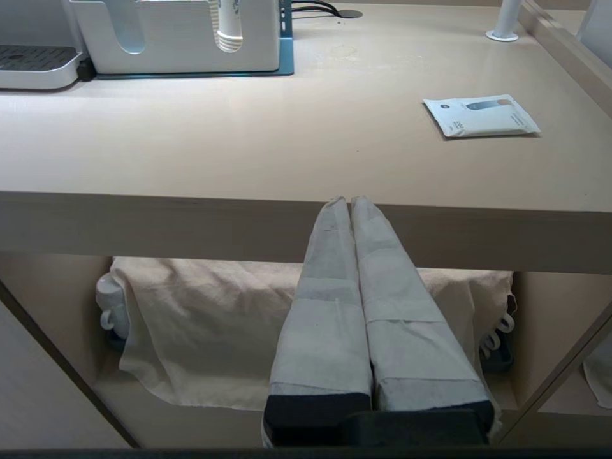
closer to camera: the spot at (14, 199) or the spot at (76, 373)?
Answer: spot at (14, 199)
closer to camera: the spot at (117, 429) or the sachet seen at (480, 116)?
Answer: sachet seen at (480, 116)
closer to camera: the spot at (235, 294) or the spot at (403, 91)?
Answer: spot at (403, 91)
closer to camera: the spot at (44, 274) or the spot at (280, 131)?
Answer: spot at (280, 131)
Work out how far the sachet seen at (480, 116) is from the spot at (14, 199). (Unit: mm)
Answer: 552
